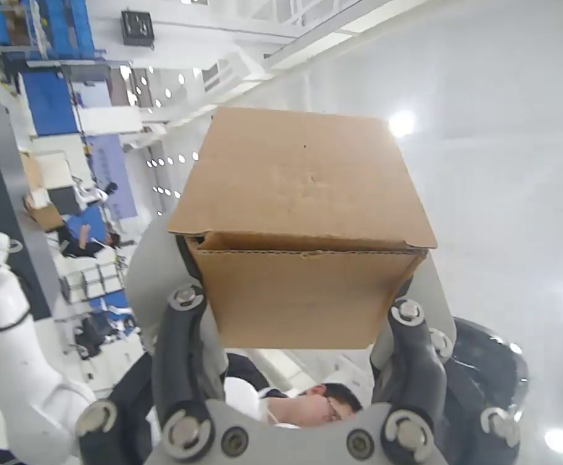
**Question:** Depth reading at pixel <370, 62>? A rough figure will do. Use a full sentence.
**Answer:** The range from the camera to pixel <370, 62> is 20 feet.

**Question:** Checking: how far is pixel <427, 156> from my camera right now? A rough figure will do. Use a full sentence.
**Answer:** Seen from the camera, pixel <427, 156> lies at a depth of 19 feet.

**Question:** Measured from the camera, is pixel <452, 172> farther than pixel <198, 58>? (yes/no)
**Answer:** No

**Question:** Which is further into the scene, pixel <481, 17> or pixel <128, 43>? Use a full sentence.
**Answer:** From the camera's viewpoint, the farther of pixel <481, 17> and pixel <128, 43> is pixel <128, 43>.

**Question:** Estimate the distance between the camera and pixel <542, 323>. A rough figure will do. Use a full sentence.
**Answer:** The depth at pixel <542, 323> is 13 feet.

